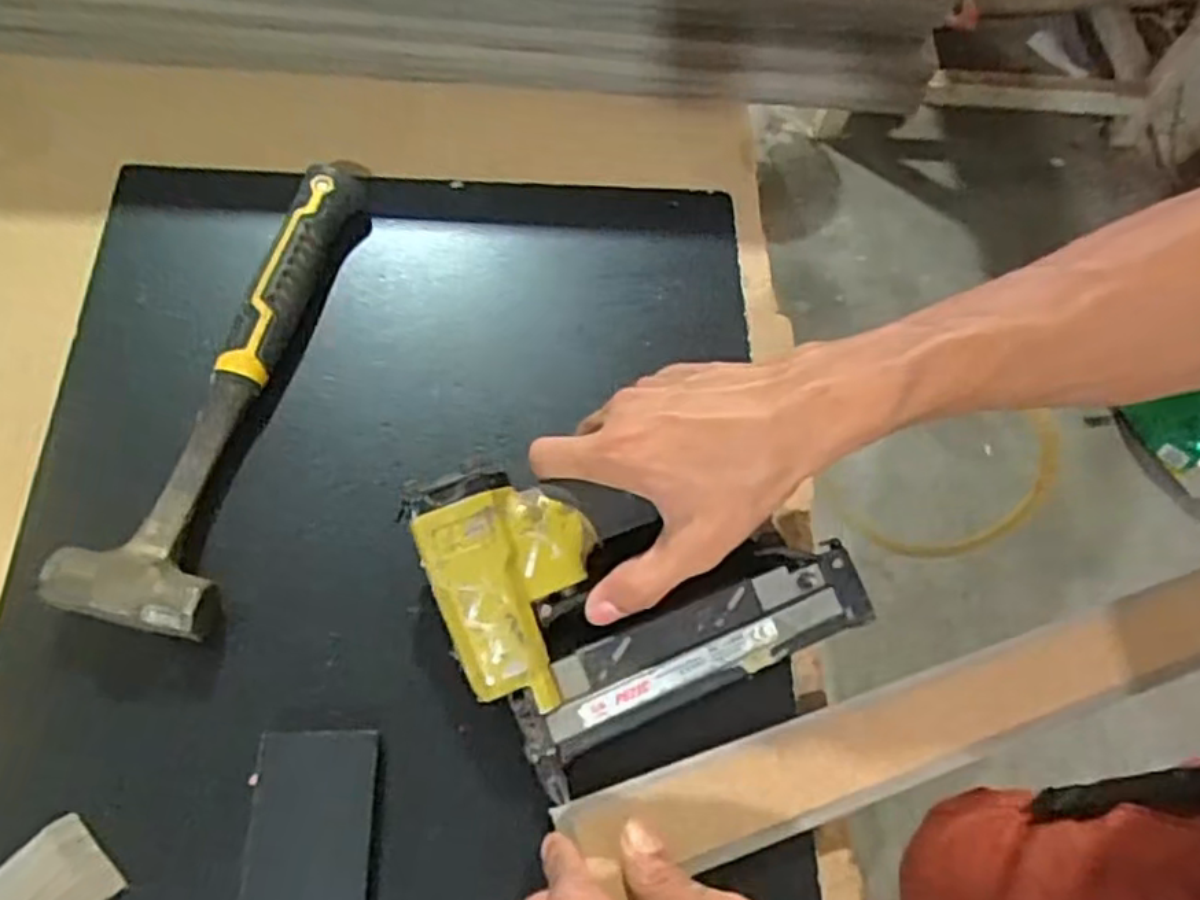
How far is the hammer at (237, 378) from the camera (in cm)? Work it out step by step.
Edge pixels: (319, 164), (134, 630)
True size across the line of sight ≈ 26.8 cm
Size in the image = sqrt((319 - 134)^2 + (630 - 164)^2) = 501 px
Focal length ≈ 860 px
Distance = focal length * true size / size in the image = 860 * 26.8 / 501 = 46.0 cm
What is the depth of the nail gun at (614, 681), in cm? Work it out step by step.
Edge pixels: (521, 746), (847, 551)
True size across the line of sight ≈ 18.5 cm
Size in the image = sqrt((847 - 521)^2 + (746 - 551)^2) = 380 px
Distance = focal length * true size / size in the image = 860 * 18.5 / 380 = 41.9 cm
